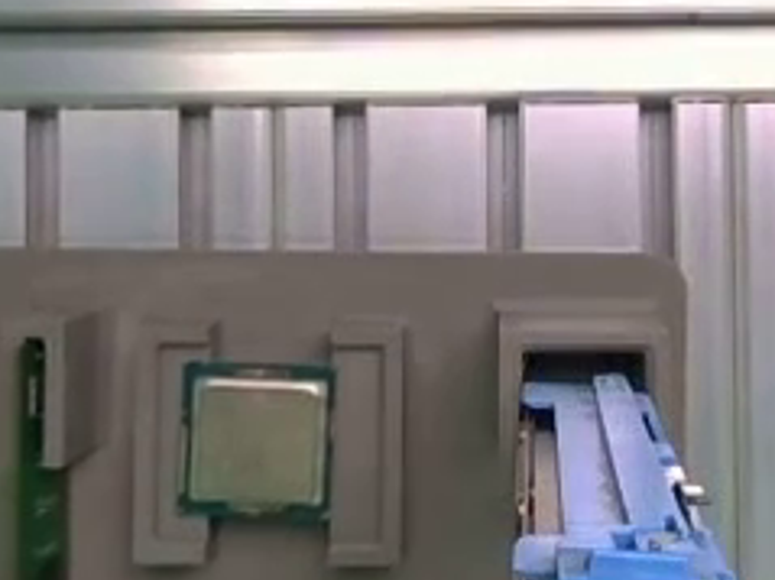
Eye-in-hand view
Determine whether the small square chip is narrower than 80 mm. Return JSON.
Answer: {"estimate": true}
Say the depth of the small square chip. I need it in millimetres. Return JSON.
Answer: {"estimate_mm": 308}
